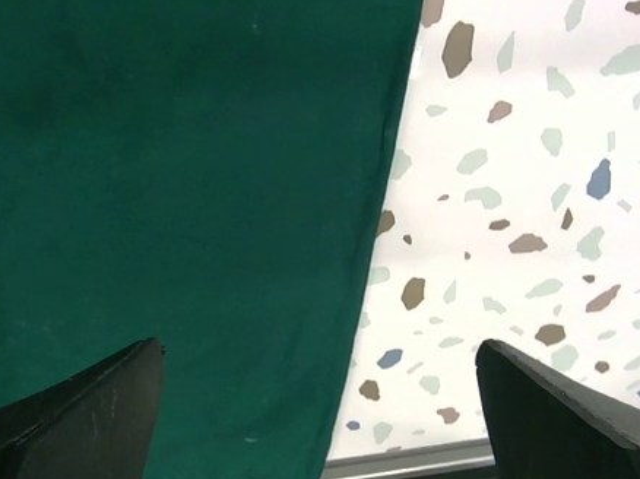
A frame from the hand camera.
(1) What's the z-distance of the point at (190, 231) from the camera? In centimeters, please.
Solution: Close to 24.2 cm.
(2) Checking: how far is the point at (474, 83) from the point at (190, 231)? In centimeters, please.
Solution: 13.0 cm
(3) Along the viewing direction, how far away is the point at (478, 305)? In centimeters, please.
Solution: Somewhere near 30.3 cm.
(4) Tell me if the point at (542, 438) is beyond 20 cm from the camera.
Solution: Nope.
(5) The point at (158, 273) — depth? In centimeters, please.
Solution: 25.1 cm.
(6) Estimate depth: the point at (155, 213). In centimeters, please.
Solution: Depth: 23.4 cm.
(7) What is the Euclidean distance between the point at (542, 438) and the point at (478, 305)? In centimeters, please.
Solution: Just about 20.6 cm.
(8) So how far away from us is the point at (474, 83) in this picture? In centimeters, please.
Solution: Roughly 23.3 cm from the viewpoint.
